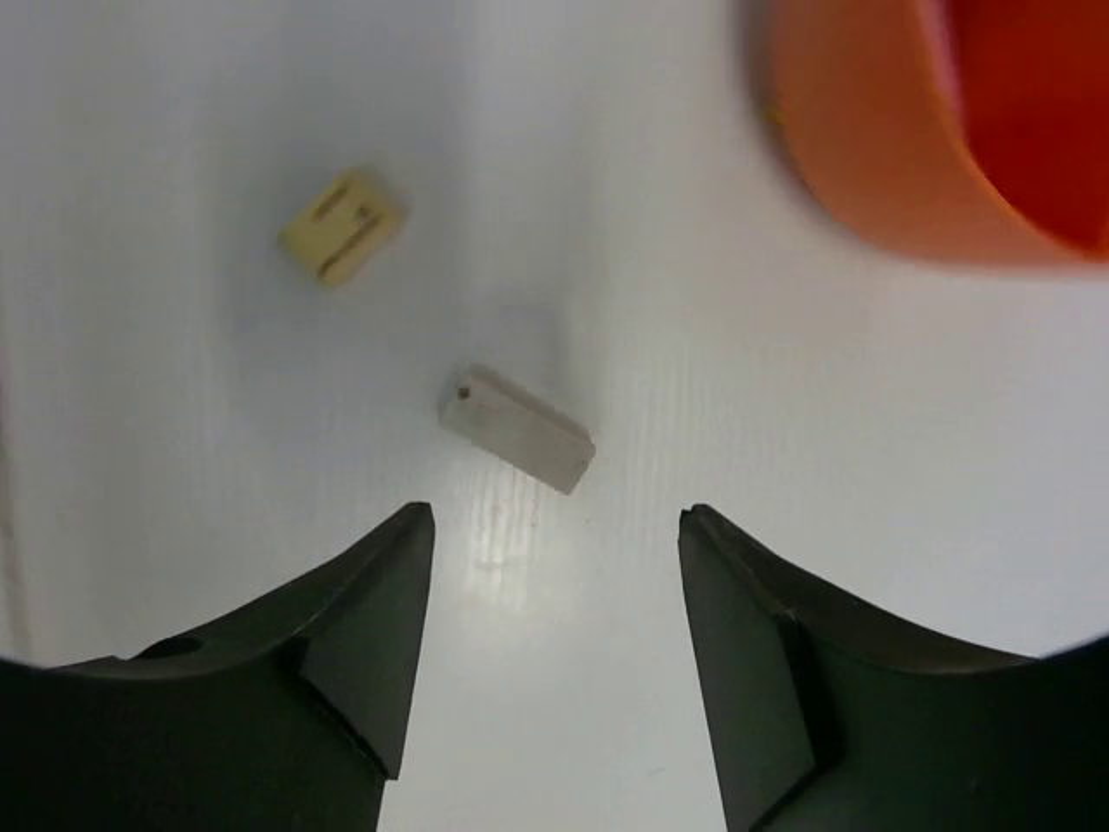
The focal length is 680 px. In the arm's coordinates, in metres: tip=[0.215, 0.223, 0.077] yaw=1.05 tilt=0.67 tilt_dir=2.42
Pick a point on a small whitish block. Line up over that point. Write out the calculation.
Small whitish block: at (513, 425)
Spot straight below the gripper: (513, 432)
Gap right in the image: about 0.000 m
Gap up in the image: about 0.004 m
Image right, in the arm's axes = (cos(yaw), sin(yaw)) = (cos(1.05), sin(1.05)) = (0.498, 0.867)
Image up, in the arm's axes = (-sin(yaw), cos(yaw)) = (-0.867, 0.498)
Move = gap right * image right + gap up * image up = 0.000 * (0.498, 0.867) + 0.004 * (-0.867, 0.498) = (-0.003, 0.002) m
Goal = tip + move = (0.215, 0.223) + (-0.003, 0.002) = (0.212, 0.225) m
Length of the move = sqrt((-0.003)^2 + 0.002^2) = 0.004 m
Lined up already (within 0.02 m)? 0.004 < 0.02, so yes
